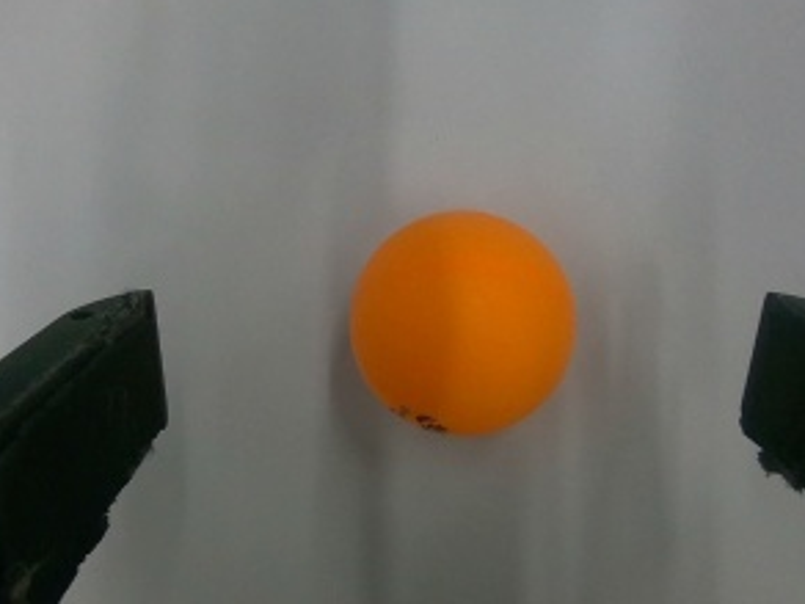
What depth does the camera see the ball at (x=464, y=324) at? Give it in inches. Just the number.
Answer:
3.7
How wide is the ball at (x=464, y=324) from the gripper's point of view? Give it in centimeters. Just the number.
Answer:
3.8
